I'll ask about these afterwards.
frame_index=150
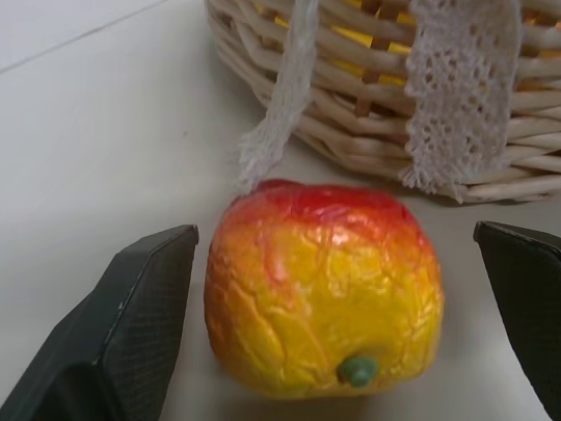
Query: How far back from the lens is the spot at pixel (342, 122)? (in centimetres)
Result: Close to 12.0 cm.
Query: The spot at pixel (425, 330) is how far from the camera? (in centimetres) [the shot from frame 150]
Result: Maybe 7.8 cm.
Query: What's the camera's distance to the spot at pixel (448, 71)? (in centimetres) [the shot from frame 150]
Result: Depth: 9.0 cm.
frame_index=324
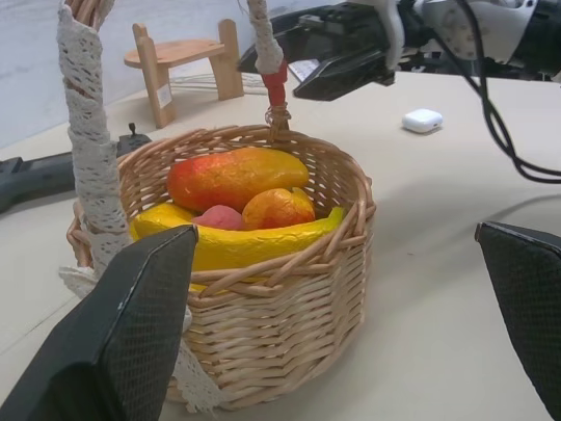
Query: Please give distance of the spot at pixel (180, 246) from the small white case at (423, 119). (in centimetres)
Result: Straight line: 53.3 cm.
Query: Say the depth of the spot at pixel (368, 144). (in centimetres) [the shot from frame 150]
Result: About 12.1 cm.
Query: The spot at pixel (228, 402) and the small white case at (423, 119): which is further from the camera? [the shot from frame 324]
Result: The small white case at (423, 119) is deeper.
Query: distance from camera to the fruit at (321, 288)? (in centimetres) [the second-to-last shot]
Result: About 7.2 cm from the camera.
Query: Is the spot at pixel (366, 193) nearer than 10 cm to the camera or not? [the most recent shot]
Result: nope
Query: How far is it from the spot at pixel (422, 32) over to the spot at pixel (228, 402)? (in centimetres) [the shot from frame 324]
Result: Approximately 29.8 cm.
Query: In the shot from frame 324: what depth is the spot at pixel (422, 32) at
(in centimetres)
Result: I'd estimate 31.5 cm.
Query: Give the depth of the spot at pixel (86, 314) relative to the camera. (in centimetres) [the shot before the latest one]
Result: Somewhere near 6.2 cm.
